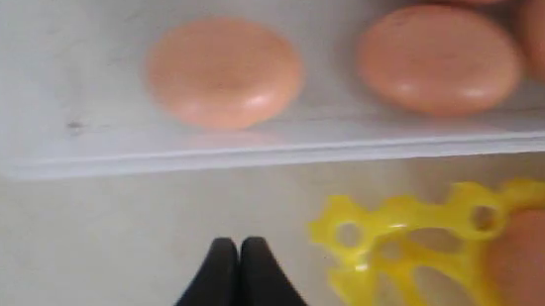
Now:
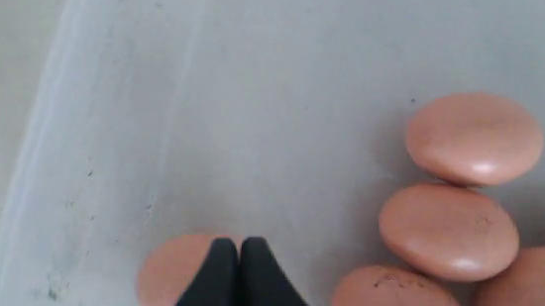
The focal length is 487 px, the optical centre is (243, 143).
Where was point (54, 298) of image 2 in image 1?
[76, 126]
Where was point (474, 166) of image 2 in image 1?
out of view
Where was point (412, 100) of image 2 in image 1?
out of view
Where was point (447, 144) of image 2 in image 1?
out of view
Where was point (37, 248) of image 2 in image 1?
[46, 83]
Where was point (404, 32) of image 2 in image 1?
out of view
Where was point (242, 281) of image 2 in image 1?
on the gripper
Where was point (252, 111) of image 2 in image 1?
out of view
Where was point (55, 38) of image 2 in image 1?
out of view
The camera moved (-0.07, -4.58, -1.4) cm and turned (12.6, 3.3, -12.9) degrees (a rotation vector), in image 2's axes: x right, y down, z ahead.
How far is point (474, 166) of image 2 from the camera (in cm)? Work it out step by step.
In image 1: out of view, so can't triangulate
Estimated depth ≈ 20.2 cm
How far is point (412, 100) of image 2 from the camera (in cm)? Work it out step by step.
In image 1: out of view, so can't triangulate
Estimated depth ≈ 24.3 cm
